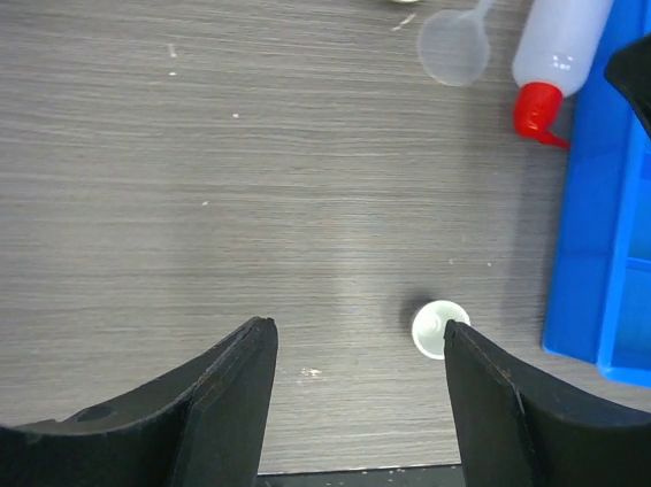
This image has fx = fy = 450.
Q1. Is the translucent red-capped squeeze bottle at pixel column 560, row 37 left or right of the gripper, and by how much? Roughly is fine.
A1. It's 15 cm right.

Q2. Please find the distance between the blue divided plastic bin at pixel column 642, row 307 and the gripper's fingertips. Roughly is fine.
A2. I'd put it at 36 cm.

Q3. After going 10 cm forward, am I still short of the translucent red-capped squeeze bottle? Yes or no?
A3. Yes

